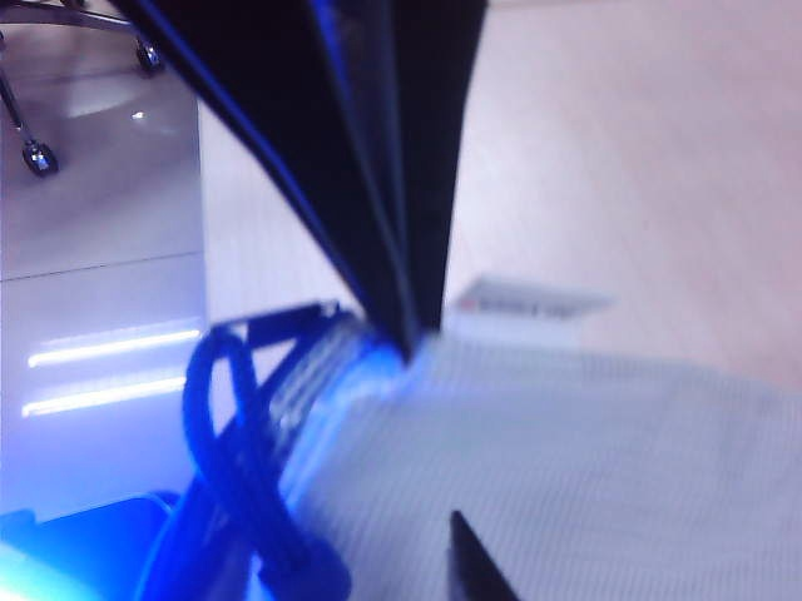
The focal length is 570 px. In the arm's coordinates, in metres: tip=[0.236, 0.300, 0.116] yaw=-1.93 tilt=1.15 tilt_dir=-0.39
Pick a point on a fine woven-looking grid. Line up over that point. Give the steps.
Fine woven-looking grid: at (610, 478)
Spot straight below the gripper: (361, 591)
Error right in the image: about 0.080 m
Error up in the image: about 0.037 m
Image right, in the arm's axes = (cos(yaw), sin(yaw)) = (cos(-1.93), sin(-1.93)) = (-0.352, -0.936)
Image up, in the arm's axes = (-sin(yaw), cos(yaw)) = (0.936, -0.352)
Move = error right * image right + error up * image up = 0.080 * (-0.352, -0.936) + 0.037 * (0.936, -0.352) = (0.006, -0.088) m
Goal = tip + move = (0.236, 0.300) + (0.006, -0.088) = (0.242, 0.212) m
Length of the move = sqrt(0.006^2 + (-0.088)^2) = 0.088 m
Lined up already (within 0.02 m)? 0.088 >= 0.02, so no
